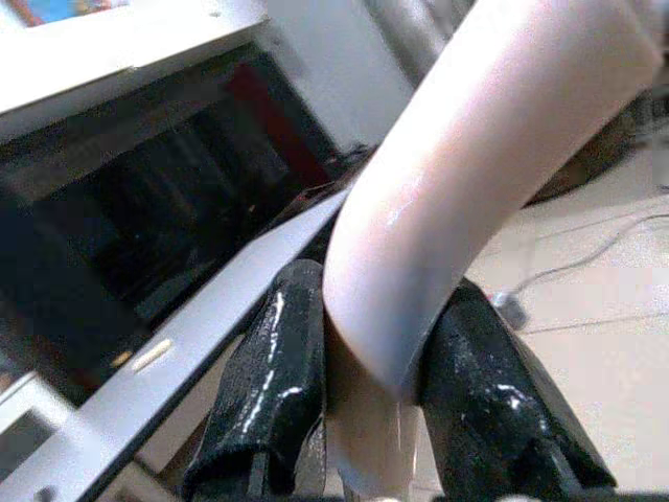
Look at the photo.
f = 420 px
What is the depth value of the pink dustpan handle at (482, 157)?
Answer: 5.8 cm
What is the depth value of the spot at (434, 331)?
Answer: 7.0 cm
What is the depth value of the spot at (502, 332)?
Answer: 6.5 cm
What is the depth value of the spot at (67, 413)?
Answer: 110.0 cm
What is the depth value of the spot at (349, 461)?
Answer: 8.2 cm
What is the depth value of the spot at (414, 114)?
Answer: 6.3 cm
